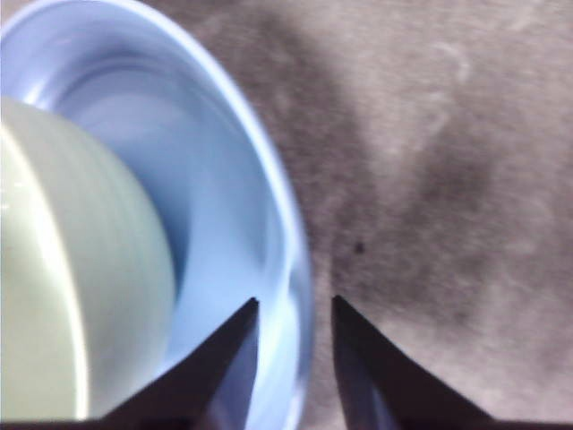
1. What depth does the camera see the spot at pixel (284, 16) at? Round it.
13 cm
2. In this photo, does the spot at pixel (358, 190) lie less than 6 cm from the point the shot was taken from? Return a boolean.
False
3. Is the distance from the camera to the spot at pixel (78, 141) smaller than the distance from the camera to the spot at pixel (427, 408)? Return a boolean.
False
4. The spot at pixel (245, 258) and the spot at pixel (395, 141): which one is nearer to the camera?
The spot at pixel (395, 141)
5. Estimate the distance from the camera to the spot at pixel (200, 60). Round it.
13 cm
6. I need the actual distance from the spot at pixel (284, 16) to the spot at pixel (358, 190), not the on-screen one. Round it.
6 cm
